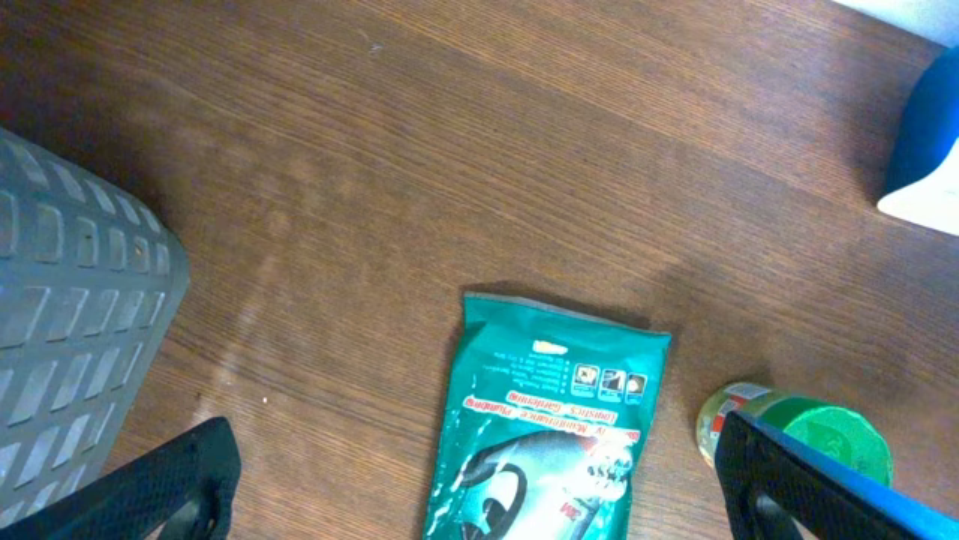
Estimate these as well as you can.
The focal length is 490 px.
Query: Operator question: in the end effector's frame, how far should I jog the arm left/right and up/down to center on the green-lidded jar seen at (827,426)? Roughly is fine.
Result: right 0.19 m, down 0.12 m
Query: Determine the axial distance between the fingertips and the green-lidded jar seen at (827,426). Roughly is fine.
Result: around 0.12 m
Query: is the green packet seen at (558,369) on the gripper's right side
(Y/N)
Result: Y
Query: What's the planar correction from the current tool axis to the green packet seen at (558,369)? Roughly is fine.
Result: right 0.05 m, down 0.12 m
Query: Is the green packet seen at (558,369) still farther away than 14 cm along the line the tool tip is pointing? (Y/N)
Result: Y
